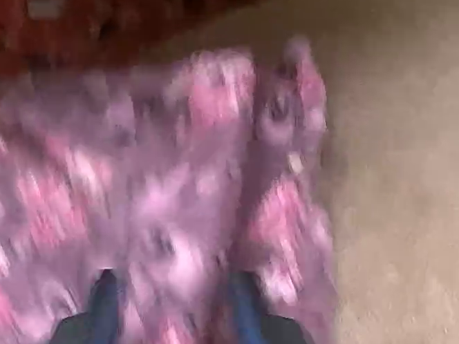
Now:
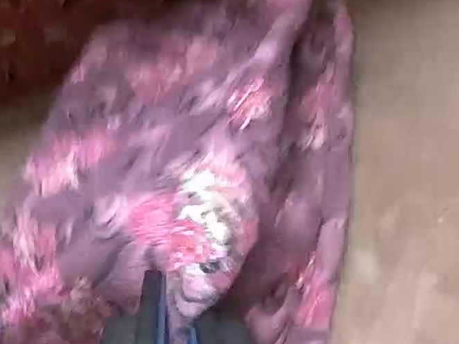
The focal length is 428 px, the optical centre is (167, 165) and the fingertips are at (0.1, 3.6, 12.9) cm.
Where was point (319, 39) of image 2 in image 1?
[280, 101]
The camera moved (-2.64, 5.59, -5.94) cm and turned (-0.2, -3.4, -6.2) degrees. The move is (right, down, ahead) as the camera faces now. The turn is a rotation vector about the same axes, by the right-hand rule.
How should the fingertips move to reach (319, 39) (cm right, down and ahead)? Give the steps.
Match in image 1: (280, 101)
Lens distortion: too large to triangulate
Depth by eye: about 23.6 cm
Right of the camera: about 9.1 cm
Down from the camera: about -7.6 cm
Offset = (right, down, depth) - fingertips = (9.1, -7.6, 23.6) - (0.1, 3.6, 12.9) = (9.0, -11.2, 10.7) cm
Would the fingertips close on that exact spot? no
